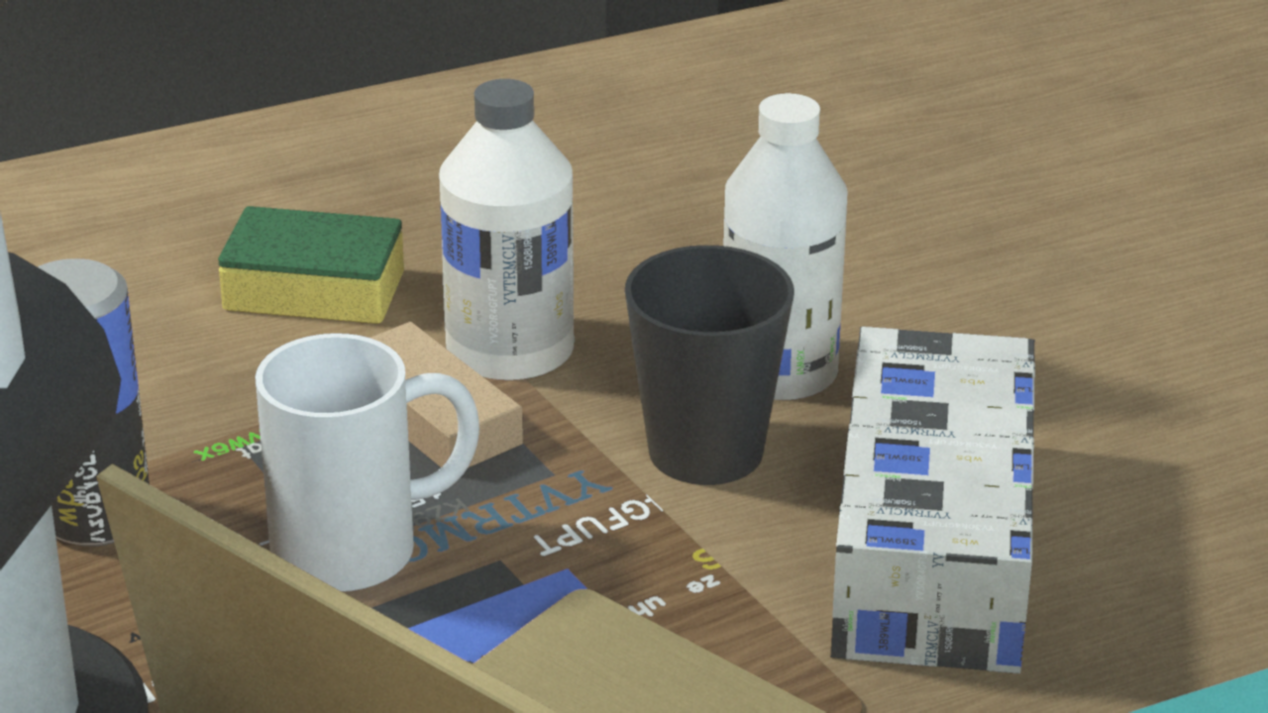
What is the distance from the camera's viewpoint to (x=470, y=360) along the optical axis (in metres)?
1.478

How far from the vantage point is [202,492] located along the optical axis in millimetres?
1393

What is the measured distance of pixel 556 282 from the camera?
145.7 cm

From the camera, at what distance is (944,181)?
1653 mm

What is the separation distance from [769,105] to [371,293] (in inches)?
9.78

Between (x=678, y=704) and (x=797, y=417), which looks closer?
(x=678, y=704)

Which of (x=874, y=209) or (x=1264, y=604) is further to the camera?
(x=874, y=209)

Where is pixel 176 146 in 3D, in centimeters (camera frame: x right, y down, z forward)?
(-27.2, -12.5, 168.5)

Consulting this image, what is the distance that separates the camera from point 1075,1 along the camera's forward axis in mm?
1849

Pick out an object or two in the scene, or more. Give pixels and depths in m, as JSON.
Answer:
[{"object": "cup", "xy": [707, 372], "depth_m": 1.355}]

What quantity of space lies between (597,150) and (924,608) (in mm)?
499

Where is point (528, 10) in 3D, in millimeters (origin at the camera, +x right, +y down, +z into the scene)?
(-138, -454, 3722)

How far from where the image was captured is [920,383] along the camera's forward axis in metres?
1.363

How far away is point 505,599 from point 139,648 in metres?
0.170

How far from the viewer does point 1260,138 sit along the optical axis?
5.572ft

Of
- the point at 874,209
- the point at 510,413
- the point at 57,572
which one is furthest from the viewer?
the point at 874,209

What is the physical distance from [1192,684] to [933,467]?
0.498ft

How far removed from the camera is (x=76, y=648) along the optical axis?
1239 mm
